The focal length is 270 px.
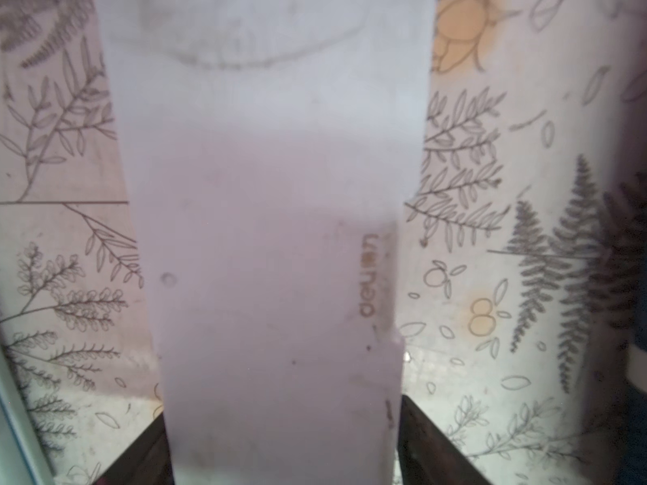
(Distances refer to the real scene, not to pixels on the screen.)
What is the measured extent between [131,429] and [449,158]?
14.3 centimetres

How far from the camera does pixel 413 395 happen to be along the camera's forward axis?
101 mm

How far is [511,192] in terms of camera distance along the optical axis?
0.090 m

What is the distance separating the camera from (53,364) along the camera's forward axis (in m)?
0.086

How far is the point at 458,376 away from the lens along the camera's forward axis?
10.2cm

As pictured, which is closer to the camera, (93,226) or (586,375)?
(93,226)

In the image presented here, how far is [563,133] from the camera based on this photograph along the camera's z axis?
0.088 m

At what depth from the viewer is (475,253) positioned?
3.66 inches

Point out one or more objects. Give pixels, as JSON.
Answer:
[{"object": "pale case", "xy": [278, 251]}]

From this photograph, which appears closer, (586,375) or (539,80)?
(539,80)

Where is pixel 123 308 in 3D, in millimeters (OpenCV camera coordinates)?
(-69, 21, 85)

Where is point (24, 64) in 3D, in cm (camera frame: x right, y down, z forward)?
(-8.4, -4.7, 6.9)

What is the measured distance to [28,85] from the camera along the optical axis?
0.070 meters

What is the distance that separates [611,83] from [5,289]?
0.195 metres

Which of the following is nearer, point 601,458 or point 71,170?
point 71,170

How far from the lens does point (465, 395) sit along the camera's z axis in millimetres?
104

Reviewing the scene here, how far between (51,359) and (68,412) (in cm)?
2.2

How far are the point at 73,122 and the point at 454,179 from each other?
0.376 ft
